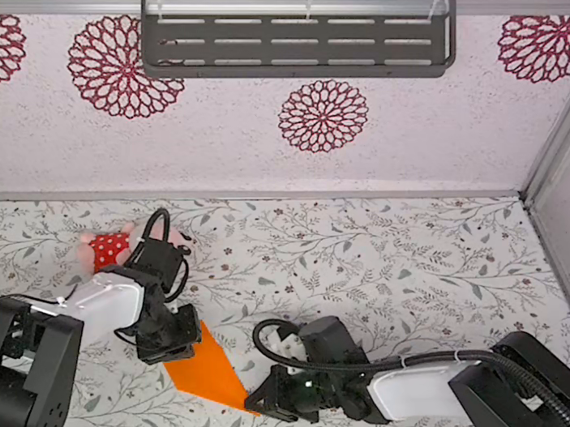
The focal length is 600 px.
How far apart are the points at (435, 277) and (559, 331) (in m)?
0.220
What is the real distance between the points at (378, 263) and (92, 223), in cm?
56.0
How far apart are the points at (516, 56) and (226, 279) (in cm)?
64.0
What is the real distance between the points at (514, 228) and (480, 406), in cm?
77.7
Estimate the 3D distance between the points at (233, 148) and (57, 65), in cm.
36.3
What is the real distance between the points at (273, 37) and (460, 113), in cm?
41.8
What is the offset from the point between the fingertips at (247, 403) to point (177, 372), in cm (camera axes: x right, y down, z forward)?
-11.2, -4.2, 3.6
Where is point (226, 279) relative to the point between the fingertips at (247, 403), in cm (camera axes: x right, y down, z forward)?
-3.1, -18.9, 16.2
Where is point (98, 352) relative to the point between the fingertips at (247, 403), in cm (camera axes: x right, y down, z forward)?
-24.7, -7.0, 6.3
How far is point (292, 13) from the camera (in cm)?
95.1
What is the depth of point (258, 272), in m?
1.124
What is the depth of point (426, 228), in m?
1.195
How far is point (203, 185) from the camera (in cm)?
127.0
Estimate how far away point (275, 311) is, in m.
1.067
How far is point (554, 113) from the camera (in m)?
1.141
